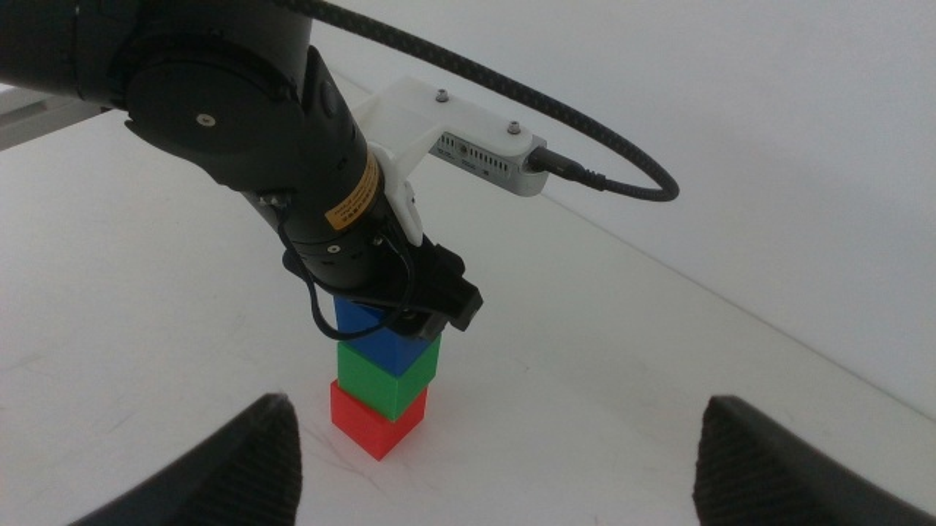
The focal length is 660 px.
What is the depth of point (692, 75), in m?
0.57
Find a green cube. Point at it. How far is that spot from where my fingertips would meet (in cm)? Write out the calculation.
Where the fingertips would meet: pixel (505, 437), depth ~ 11.9 cm
Green cube: pixel (385, 392), depth ~ 43.4 cm
Ahead = object depth - fingertip depth = 43.4 - 11.9 = 31.5 cm
Right of the fingertips ~ -6.1 cm
Down from the fingertips ~ 5.4 cm
Distance = sqrt(ahead**2 + right**2 + down**2) = sqrt(31.5**2 + (-6.1)**2 + 5.4**2) = 32.5 cm
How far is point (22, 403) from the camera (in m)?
0.49
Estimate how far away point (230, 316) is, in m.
0.56
